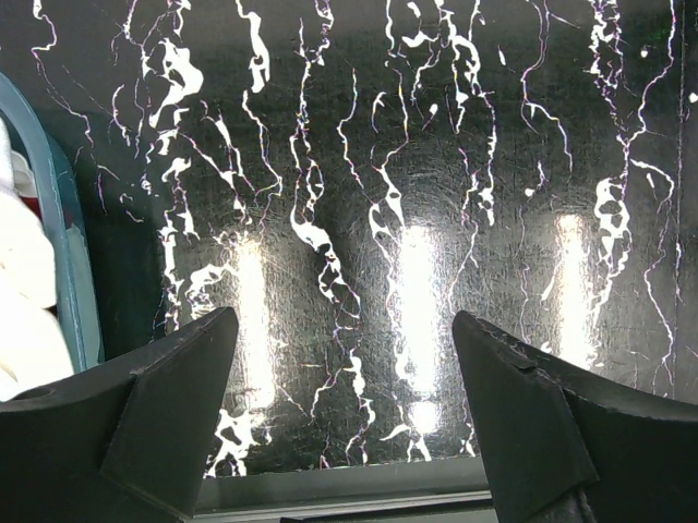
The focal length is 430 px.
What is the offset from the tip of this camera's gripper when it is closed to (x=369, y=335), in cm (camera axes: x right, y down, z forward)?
(1.5, 3.1, 15.8)

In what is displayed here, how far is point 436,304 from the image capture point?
30.7cm

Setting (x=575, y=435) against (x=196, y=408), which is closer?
(x=575, y=435)

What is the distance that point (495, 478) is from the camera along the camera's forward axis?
10.9 centimetres

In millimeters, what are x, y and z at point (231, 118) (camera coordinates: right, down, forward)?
(-81, -101, 289)

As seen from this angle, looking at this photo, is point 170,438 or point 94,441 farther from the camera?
point 170,438

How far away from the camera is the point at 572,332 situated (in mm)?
314

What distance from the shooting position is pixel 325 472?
31.9cm

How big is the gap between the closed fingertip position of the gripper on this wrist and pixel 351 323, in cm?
15.8

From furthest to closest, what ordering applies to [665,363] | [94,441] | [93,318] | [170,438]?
1. [665,363]
2. [93,318]
3. [170,438]
4. [94,441]

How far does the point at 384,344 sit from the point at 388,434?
69mm

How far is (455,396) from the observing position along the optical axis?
1.033ft

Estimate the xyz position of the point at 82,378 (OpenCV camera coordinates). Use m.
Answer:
(-0.054, 0.023, 0.085)

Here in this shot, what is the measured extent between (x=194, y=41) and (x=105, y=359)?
0.751 ft

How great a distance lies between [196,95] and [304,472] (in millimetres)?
282

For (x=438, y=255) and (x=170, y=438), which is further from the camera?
(x=438, y=255)

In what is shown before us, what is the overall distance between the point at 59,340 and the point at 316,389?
164mm

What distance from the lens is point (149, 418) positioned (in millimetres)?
87

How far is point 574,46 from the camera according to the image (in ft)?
0.96

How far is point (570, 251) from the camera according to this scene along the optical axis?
30.8 centimetres

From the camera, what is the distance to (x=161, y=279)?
11.70 inches

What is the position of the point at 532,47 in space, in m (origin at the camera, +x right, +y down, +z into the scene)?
(0.127, -0.152, 0.293)

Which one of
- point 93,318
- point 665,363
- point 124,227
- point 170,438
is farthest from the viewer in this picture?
point 665,363

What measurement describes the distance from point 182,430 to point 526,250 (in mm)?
269

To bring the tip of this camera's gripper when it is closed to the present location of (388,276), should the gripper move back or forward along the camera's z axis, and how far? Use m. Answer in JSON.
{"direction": "forward", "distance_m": 0.155}

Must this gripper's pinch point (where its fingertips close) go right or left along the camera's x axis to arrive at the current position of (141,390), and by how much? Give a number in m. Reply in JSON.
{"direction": "left", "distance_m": 0.039}

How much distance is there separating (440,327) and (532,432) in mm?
224
